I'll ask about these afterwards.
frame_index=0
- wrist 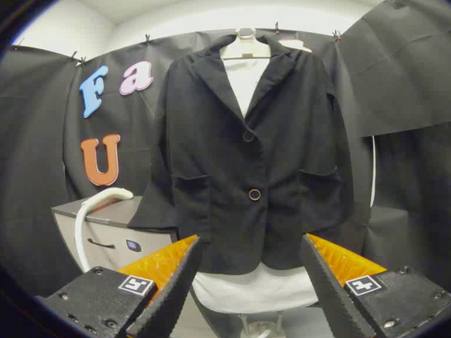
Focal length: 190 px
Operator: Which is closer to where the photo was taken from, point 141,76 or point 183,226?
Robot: Point 183,226.
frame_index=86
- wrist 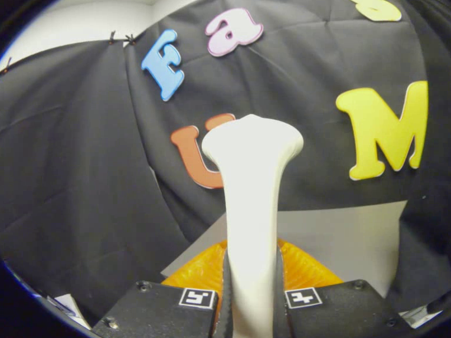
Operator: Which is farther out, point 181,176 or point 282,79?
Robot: Point 181,176.
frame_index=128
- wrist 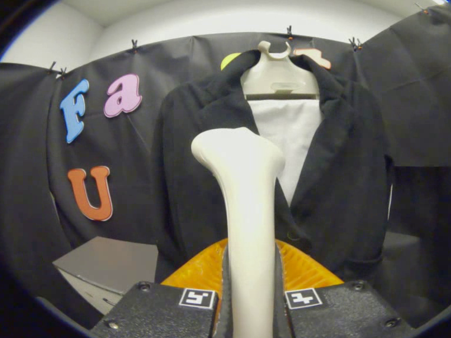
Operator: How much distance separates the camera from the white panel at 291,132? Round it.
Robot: Around 11 inches.
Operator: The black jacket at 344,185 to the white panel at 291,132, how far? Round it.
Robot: Around 5 inches.
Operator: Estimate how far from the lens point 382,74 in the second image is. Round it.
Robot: Around 14 inches.
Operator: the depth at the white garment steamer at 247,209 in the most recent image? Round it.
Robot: Around 5 inches.
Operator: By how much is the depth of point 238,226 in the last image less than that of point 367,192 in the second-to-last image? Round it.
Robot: 15 inches.
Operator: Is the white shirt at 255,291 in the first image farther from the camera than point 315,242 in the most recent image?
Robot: Yes.
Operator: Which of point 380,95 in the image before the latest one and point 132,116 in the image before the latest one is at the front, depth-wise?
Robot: Point 380,95 in the image before the latest one.
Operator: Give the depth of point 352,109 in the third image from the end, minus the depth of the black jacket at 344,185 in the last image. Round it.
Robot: 21 inches.
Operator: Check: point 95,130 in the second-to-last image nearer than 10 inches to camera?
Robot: No.
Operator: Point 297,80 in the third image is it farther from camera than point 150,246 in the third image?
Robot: No.
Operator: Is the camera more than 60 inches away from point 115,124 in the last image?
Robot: No.
